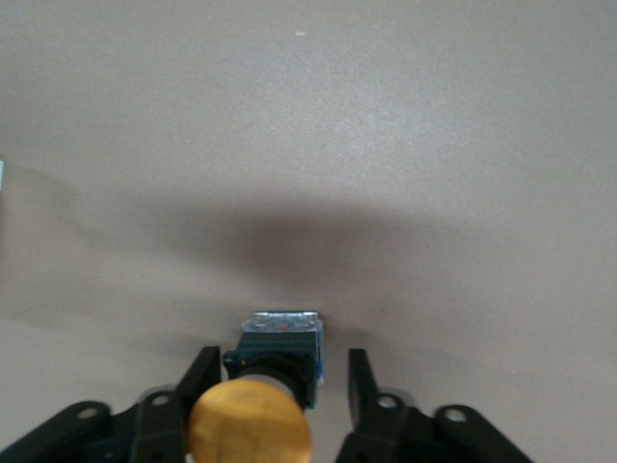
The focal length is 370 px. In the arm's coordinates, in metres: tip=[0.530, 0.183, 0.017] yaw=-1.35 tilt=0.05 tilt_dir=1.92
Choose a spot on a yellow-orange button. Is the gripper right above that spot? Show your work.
Yellow-orange button: pixel (254, 428)
Going straight down, the gripper lands at: (286, 368)
Error right in the image ≈ -0.003 m
Error up in the image ≈ 0.009 m, after correcting for the viewing angle (in raw pixels, the point is below the landing spot)
Image right, in the arm's axes = (cos(yaw), sin(yaw)) = (cos(-1.35), sin(-1.35)) = (0.219, -0.976)
Image up, in the arm's axes = (-sin(yaw), cos(yaw)) = (0.976, 0.219)
Move = error right * image right + error up * image up = -0.003 * (0.219, -0.976) + 0.009 * (0.976, 0.219) = (0.008, 0.005) m
New position = tip + move = (0.530, 0.183) + (0.008, 0.005) = (0.538, 0.188) m
Distance to move = sqrt(0.008^2 + 0.005^2) = 0.009 m
Lined up (within 0.02 m)? 0.009 < 0.02, so yes
